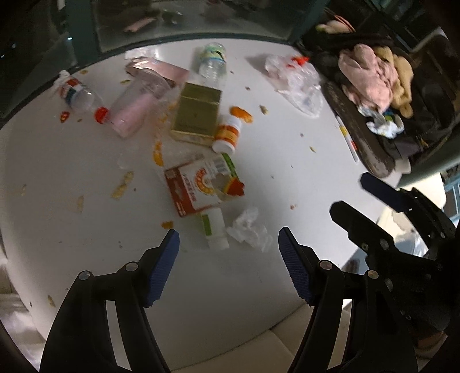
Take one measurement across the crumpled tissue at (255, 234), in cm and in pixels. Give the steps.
True size ≈ 7.4 cm
Edges: (237, 216), (269, 248)
Apparent size = sqrt((269 - 237)^2 + (248 - 216)^2) = 45 px
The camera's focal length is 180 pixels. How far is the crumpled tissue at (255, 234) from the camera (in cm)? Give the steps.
Depth = focal length * true size / apparent size = 180 * 7.4 / 45 = 29.6 cm
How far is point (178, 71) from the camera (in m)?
0.334
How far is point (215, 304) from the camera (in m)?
0.241
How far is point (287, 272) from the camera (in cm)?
28.5
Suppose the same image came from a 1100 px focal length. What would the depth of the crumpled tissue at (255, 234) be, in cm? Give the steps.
Depth = focal length * true size / apparent size = 1100 * 7.4 / 45 = 180.9 cm
